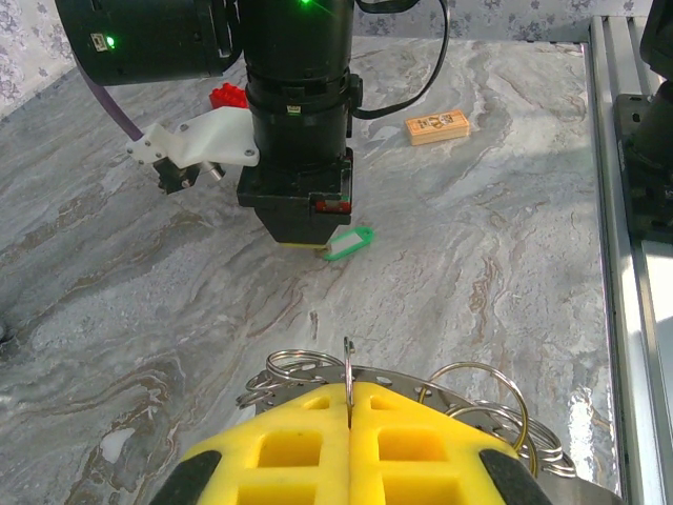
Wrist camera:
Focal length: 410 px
Operator: Quick one: depth of the point at (x=617, y=405)? Reply in plain English.
Robot: Its depth is about 24.6 cm.
Operator: Taking depth into account, what's the distance between the green-tagged key at (x=347, y=245) and the point at (x=388, y=80)? Reply in plain English.
Robot: Somewhere around 27.3 cm.
Operator: In terms of distance to the camera, which is greater: the point at (x=493, y=390) or the green-tagged key at (x=347, y=245)? Reply in plain English.
Robot: The green-tagged key at (x=347, y=245) is deeper.
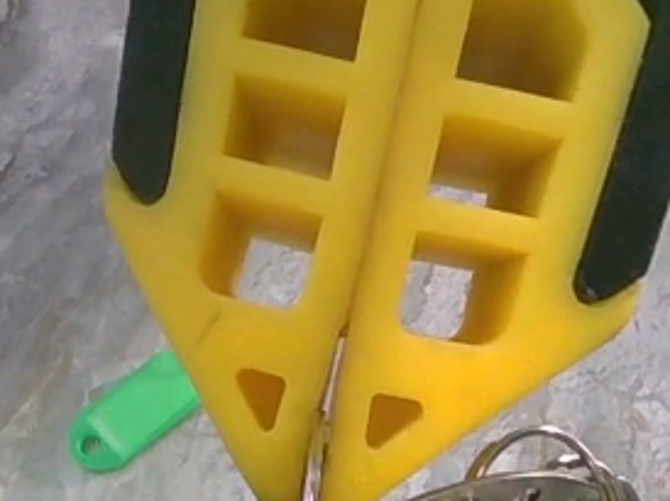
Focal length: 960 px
Operator: Quick one: depth of the green-tagged key at (x=138, y=411)? Reply in plain English.
Robot: Its depth is about 28.4 cm.
Operator: Taking depth into account, what's the distance between the green-tagged key at (x=138, y=411) and the point at (x=404, y=62)? Reply in plain English.
Robot: Somewhere around 21.9 cm.
Operator: In terms of distance to the camera, which is greater: the point at (x=213, y=103) or the point at (x=35, y=279)? Reply in plain English.
Robot: The point at (x=35, y=279) is deeper.
